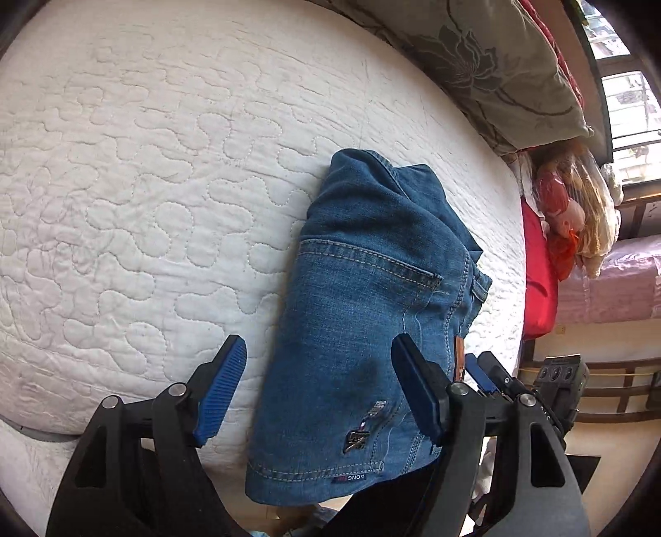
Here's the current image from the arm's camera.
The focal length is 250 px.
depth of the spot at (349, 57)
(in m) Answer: 0.200 m.
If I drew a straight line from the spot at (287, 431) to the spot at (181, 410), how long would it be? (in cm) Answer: 7.1 cm.
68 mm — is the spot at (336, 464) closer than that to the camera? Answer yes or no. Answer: No.
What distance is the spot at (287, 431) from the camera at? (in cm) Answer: 11.4 cm.
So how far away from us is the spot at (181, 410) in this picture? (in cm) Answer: 6.2 cm.
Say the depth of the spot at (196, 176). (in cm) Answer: 12.0 cm.
